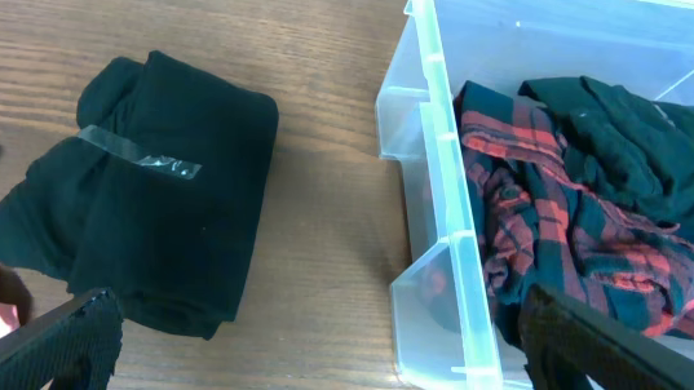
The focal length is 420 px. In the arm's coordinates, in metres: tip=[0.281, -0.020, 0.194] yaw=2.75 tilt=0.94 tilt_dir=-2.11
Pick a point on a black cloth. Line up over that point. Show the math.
Black cloth: at (137, 230)
Where the gripper would land: (244, 348)
Error right in the image ~ -0.070 m
Error up in the image ~ 0.060 m
Image right, in the arm's axes = (cos(yaw), sin(yaw)) = (cos(2.75), sin(2.75)) = (-0.924, 0.382)
Image up, in the arm's axes = (-sin(yaw), cos(yaw)) = (-0.382, -0.924)
Move = error right * image right + error up * image up = -0.070 * (-0.924, 0.382) + 0.060 * (-0.382, -0.924) = (0.042, -0.082) m
New position = tip + move = (0.281, -0.020) + (0.042, -0.082) = (0.323, -0.102) m
Length of the move = sqrt(0.042**2 + (-0.082)**2) = 0.092 m
Lined up to begin with (within 0.02 m)? 0.092 >= 0.02, so no
